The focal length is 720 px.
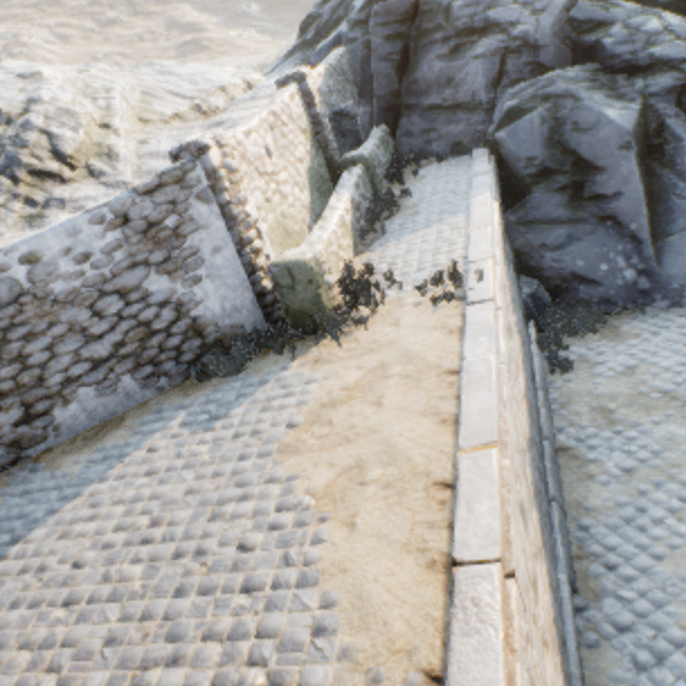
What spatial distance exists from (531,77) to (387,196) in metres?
4.11

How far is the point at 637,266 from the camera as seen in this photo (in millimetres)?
15194

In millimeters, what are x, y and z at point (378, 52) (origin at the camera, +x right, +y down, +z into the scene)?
(853, -7556, 18415)

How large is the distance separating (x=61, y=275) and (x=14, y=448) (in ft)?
8.66

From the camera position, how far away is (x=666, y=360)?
1331 centimetres

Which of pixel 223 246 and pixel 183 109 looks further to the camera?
pixel 183 109

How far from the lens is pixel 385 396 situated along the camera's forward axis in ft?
28.1

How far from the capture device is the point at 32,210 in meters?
14.8

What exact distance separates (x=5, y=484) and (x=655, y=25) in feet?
50.5

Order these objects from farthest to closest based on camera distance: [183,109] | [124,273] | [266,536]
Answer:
[183,109], [124,273], [266,536]

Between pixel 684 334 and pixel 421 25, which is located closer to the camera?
pixel 684 334

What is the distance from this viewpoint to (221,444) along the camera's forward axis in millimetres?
8791

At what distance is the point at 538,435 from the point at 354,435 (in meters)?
4.41

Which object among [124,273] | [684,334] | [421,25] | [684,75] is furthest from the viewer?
[421,25]

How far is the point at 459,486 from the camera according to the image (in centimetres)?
655

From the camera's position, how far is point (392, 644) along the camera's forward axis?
5457mm

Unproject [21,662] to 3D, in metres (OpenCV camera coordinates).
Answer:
(-2.96, 2.90, 6.45)

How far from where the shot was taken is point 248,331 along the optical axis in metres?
11.0

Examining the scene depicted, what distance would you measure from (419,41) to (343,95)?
92.5 inches

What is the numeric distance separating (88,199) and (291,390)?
8.06m

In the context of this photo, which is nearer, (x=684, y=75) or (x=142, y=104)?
(x=684, y=75)

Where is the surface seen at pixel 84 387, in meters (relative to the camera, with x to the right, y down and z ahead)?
(-3.82, 0.63, 10.22)

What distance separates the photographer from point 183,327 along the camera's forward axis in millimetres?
10594
